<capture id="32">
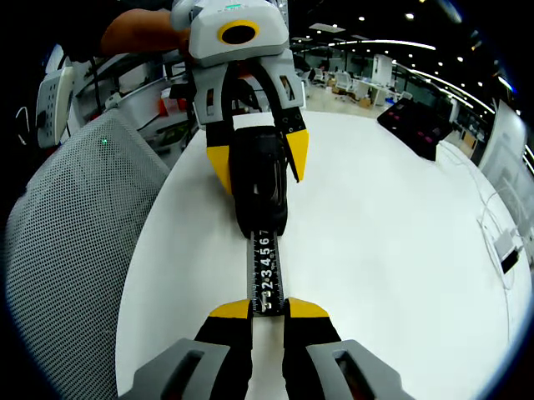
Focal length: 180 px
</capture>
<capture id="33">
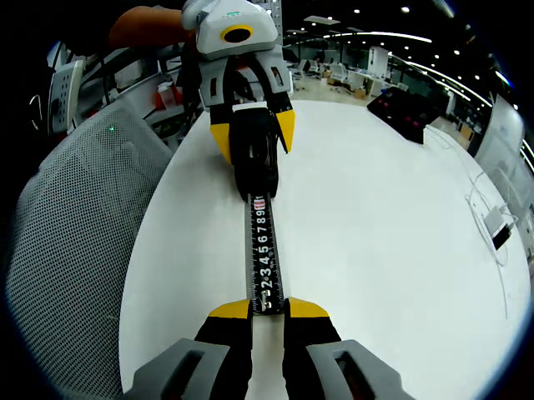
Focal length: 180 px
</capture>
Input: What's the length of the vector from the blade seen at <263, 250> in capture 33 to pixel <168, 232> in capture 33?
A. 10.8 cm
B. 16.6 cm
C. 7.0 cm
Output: A. 10.8 cm
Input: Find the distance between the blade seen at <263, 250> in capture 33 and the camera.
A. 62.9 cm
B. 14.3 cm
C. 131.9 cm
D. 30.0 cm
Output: B. 14.3 cm
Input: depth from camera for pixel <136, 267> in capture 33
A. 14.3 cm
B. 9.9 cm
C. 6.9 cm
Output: A. 14.3 cm
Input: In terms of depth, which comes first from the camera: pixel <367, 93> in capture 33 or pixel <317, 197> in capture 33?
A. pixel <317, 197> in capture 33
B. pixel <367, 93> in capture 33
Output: A. pixel <317, 197> in capture 33
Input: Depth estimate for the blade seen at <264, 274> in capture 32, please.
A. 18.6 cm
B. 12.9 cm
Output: B. 12.9 cm
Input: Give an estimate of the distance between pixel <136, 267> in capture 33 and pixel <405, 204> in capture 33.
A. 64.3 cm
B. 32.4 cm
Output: B. 32.4 cm
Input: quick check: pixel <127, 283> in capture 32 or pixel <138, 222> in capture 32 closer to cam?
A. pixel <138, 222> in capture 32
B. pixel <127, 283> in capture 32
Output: B. pixel <127, 283> in capture 32
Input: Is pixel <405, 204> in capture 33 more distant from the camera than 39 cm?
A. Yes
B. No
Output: B. No
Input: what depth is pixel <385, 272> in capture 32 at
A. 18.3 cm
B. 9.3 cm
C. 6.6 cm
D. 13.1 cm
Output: D. 13.1 cm
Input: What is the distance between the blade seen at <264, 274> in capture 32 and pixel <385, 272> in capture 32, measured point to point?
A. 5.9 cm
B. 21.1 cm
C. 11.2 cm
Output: C. 11.2 cm
